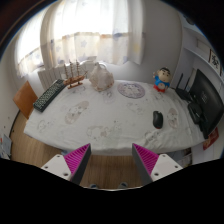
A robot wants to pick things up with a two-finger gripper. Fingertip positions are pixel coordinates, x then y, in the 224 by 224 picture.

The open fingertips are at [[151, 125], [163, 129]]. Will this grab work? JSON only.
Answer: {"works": false, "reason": "slips"}

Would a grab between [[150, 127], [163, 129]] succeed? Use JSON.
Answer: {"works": false, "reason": "slips"}

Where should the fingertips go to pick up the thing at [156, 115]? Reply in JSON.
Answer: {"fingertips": [[151, 117], [163, 122]]}

